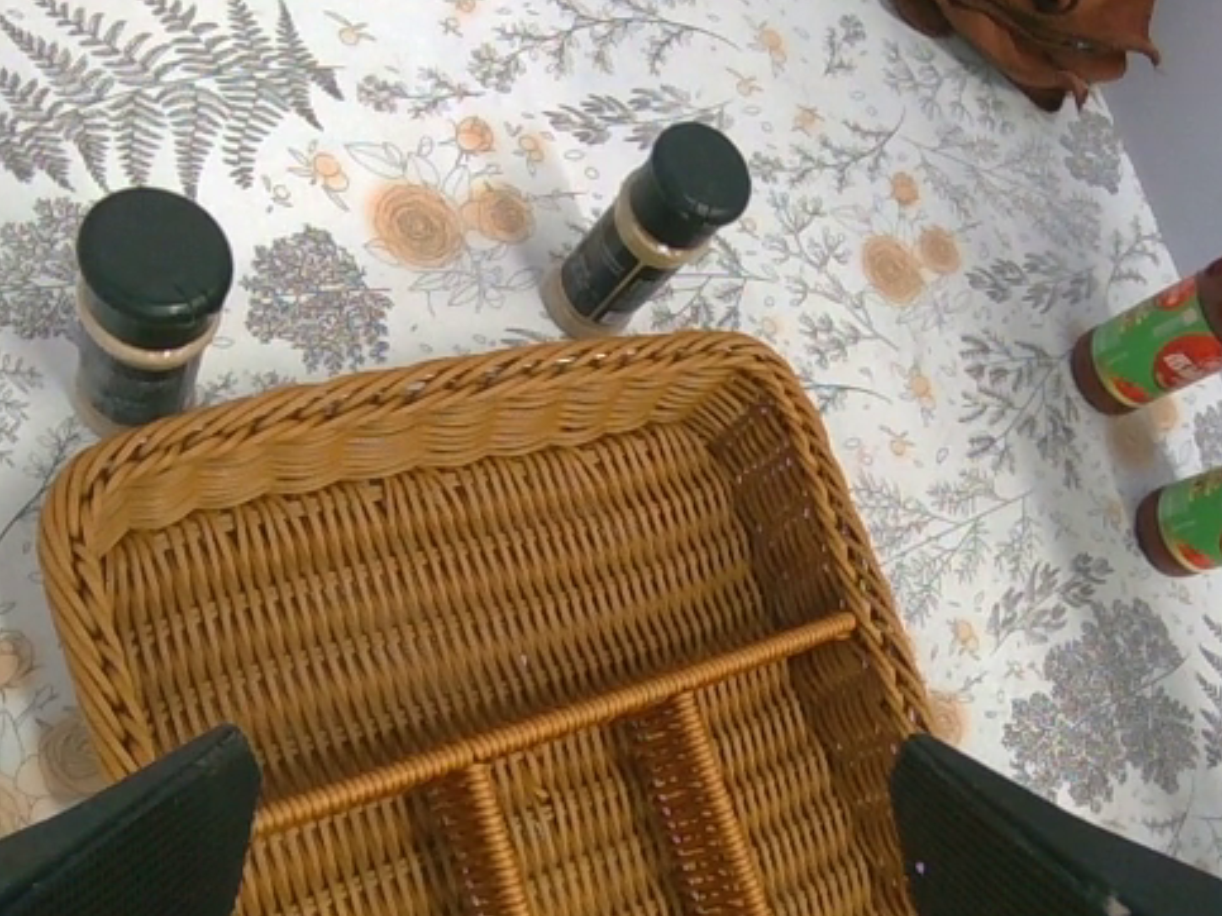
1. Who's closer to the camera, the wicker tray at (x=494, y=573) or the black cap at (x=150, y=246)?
The black cap.
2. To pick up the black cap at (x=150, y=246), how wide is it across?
About 4 centimetres.
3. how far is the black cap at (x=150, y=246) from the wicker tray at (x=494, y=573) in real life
About 17 centimetres.
